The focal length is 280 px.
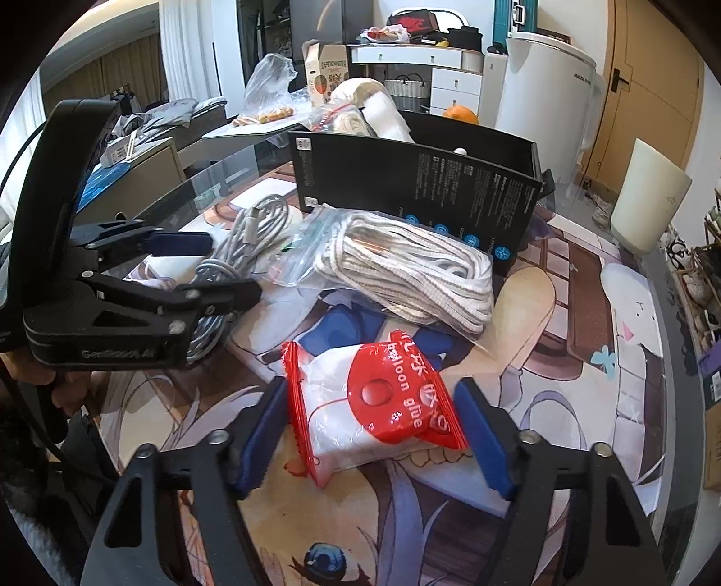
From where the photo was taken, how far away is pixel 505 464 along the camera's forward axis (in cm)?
6.2

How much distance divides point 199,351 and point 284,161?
29.0 cm

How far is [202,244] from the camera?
17.8 cm

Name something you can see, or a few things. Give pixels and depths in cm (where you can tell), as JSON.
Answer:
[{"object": "black box", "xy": [418, 189], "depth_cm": 16.0}, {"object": "printed mat", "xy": [564, 361], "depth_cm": 13.3}, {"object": "bagged white rope", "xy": [406, 265]}, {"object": "red-and-white balloon-glue packet", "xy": [374, 405], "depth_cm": 9.9}]

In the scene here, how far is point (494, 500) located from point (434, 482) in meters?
0.029

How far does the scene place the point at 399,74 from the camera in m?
1.653

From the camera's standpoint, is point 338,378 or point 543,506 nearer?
point 543,506

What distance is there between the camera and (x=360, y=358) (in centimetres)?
11.2

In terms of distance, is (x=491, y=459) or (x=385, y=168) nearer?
(x=491, y=459)

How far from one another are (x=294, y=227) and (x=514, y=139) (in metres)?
0.210

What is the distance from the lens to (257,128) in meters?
0.824

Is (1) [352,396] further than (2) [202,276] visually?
No

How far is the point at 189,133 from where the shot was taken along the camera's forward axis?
3.829 feet

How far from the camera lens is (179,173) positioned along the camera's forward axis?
53.0 cm

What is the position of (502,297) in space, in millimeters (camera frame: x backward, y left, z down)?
(-164, -82, -10)

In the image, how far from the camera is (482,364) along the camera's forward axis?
0.135 metres

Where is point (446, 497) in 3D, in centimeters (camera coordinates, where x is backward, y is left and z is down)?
(-9.4, -3.1, 7.8)

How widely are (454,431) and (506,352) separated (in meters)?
0.064
